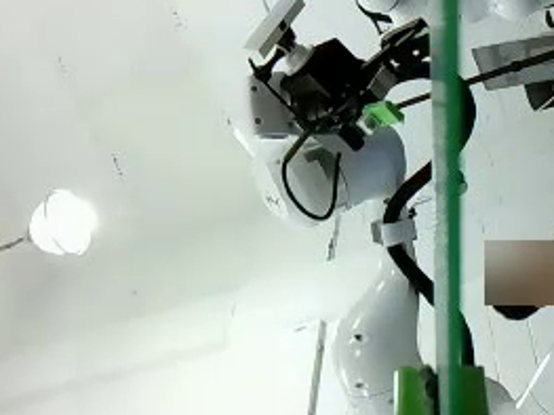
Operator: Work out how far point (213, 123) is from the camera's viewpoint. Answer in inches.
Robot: The camera is 206.6 in from point (213, 123).
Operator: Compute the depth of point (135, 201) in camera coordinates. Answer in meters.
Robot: It's 5.603 m away.
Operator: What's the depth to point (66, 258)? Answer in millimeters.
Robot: The camera is 6120 mm from point (66, 258).
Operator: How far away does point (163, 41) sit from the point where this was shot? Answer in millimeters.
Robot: It's 4977 mm away.
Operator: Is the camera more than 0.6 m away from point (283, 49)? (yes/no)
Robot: yes
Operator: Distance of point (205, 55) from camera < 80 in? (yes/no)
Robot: no
